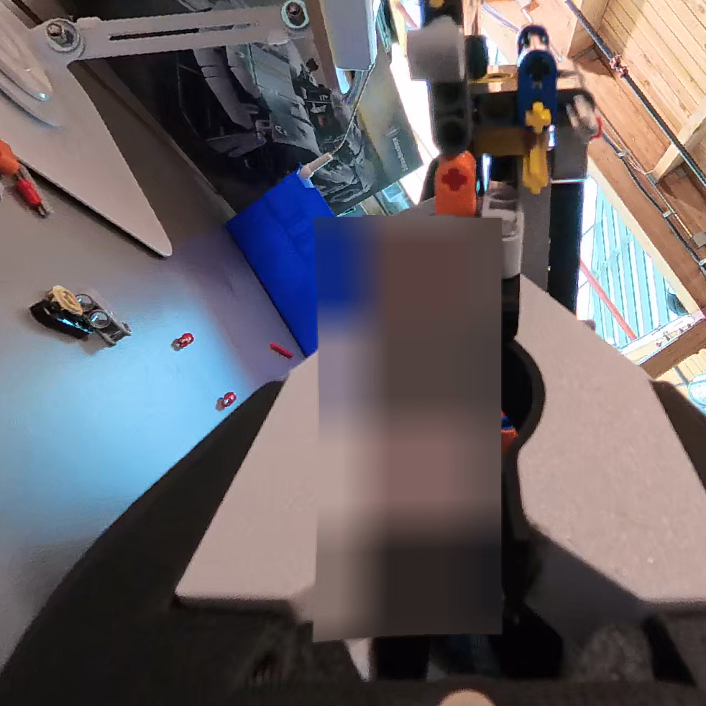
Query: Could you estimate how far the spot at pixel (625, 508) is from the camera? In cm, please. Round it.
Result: Approximately 7 cm
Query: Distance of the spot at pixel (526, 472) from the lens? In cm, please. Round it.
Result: Approximately 8 cm
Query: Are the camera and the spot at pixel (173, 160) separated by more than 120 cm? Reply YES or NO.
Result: NO
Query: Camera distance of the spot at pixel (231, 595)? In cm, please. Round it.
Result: Approximately 7 cm
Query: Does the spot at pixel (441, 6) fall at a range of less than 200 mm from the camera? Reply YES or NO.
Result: YES
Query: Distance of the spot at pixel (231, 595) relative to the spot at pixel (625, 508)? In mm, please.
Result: Approximately 47 mm
